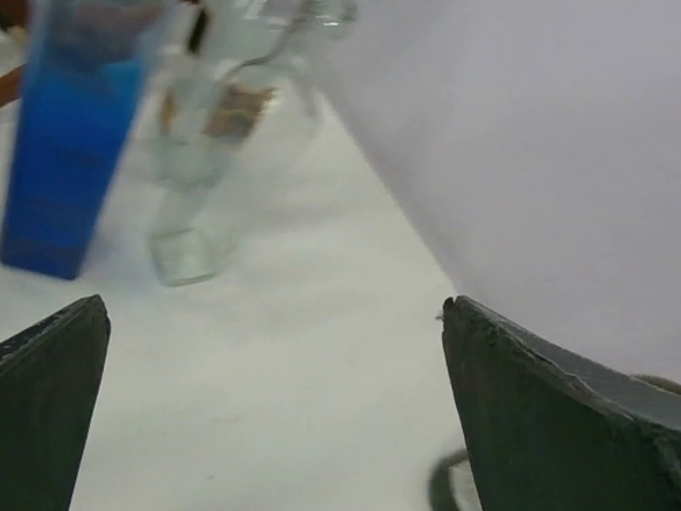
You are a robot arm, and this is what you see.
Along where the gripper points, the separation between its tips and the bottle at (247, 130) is 298 mm.
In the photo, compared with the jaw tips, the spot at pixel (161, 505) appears lower.
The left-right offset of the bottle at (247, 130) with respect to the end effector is 25 mm to the left.
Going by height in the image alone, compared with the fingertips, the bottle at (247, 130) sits higher.
